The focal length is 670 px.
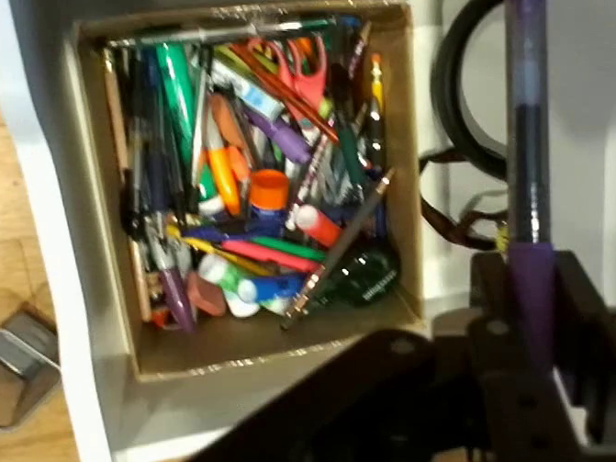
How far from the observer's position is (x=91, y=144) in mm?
416

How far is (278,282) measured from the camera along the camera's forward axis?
0.48 metres

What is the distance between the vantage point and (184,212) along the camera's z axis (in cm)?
46.5

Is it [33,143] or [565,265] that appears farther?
[33,143]

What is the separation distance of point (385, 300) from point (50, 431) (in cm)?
60.3

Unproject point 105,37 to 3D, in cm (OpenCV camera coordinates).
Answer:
(-12.1, -11.7, 42.8)

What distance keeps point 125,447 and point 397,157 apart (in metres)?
0.26

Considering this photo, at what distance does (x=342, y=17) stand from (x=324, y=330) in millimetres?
220

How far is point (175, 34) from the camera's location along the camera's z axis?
1.446 ft

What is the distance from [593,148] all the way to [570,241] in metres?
0.06

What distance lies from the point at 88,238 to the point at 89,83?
0.09 meters

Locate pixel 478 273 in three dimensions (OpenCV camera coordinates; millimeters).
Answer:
(40, 10, 155)

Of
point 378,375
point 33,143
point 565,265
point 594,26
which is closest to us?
point 378,375

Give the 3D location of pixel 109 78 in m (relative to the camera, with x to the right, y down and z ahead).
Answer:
(-0.123, -0.097, 0.447)

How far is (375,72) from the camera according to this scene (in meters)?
0.47

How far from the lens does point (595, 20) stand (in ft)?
1.12

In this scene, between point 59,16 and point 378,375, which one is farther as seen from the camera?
point 59,16

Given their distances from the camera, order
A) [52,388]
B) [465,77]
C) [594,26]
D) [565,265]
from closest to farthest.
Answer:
[565,265] → [594,26] → [465,77] → [52,388]

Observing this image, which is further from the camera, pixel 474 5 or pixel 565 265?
pixel 474 5

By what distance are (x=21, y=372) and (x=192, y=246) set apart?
49.8 cm

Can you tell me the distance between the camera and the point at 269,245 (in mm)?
479

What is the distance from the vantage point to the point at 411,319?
1.610ft

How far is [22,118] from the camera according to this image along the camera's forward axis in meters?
0.38
